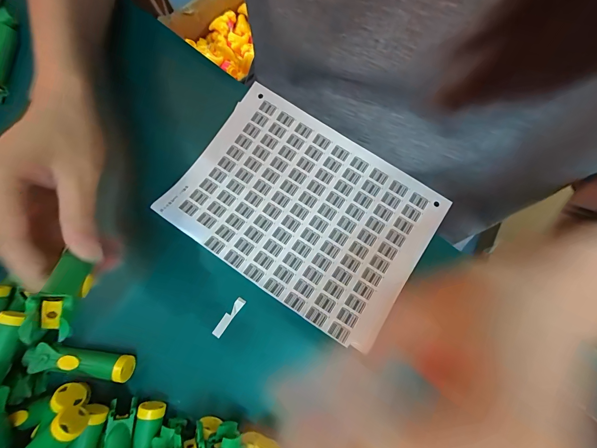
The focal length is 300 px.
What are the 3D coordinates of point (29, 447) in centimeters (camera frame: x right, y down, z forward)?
(-17.6, 14.6, 19.5)

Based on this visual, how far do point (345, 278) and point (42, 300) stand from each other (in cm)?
19.0

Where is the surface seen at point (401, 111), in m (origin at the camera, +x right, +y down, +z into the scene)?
(0.098, -0.108, 0.285)

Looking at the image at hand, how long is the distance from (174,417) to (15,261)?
0.16 meters

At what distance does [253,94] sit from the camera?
281 millimetres

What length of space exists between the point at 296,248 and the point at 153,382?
0.16 metres

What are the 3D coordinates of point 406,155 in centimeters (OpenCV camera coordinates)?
(11.0, -7.0, 30.5)

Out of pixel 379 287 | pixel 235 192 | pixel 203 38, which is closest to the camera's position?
pixel 379 287

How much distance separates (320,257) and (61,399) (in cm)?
20.7

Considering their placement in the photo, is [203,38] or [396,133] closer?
[396,133]

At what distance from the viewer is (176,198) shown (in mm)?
260

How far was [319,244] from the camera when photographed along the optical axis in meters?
0.25

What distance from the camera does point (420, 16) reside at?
195mm

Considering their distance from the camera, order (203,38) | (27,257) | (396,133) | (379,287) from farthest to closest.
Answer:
(203,38) > (396,133) > (379,287) > (27,257)

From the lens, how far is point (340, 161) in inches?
10.55

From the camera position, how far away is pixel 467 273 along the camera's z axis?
0.436 feet

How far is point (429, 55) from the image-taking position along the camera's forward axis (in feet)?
0.68

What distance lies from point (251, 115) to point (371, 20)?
125 millimetres

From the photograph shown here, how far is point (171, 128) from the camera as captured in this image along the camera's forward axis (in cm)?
32.3

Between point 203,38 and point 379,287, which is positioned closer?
point 379,287

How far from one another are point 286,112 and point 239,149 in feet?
0.18

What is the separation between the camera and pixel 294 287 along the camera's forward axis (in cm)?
24.0

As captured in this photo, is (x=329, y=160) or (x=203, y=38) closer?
(x=329, y=160)
